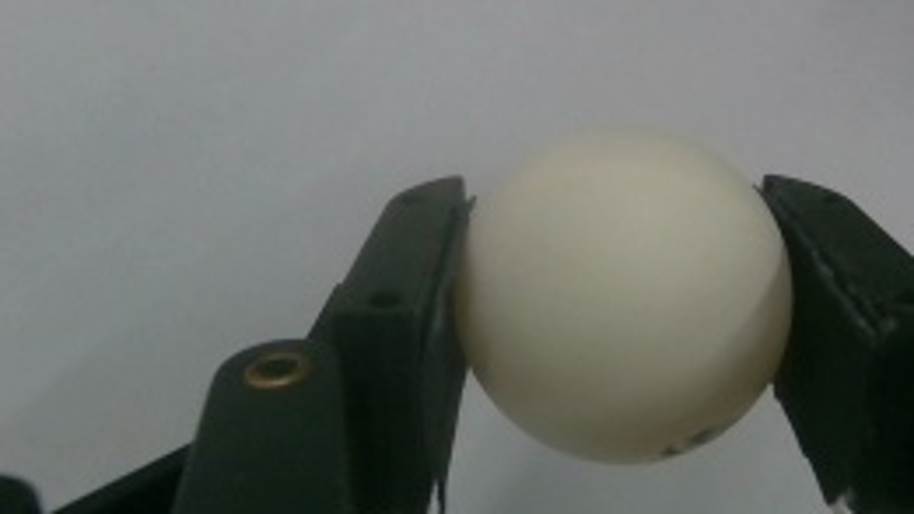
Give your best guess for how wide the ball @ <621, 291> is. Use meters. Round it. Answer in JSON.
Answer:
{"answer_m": 0.03}
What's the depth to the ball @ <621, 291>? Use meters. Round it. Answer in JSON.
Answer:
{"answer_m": 0.07}
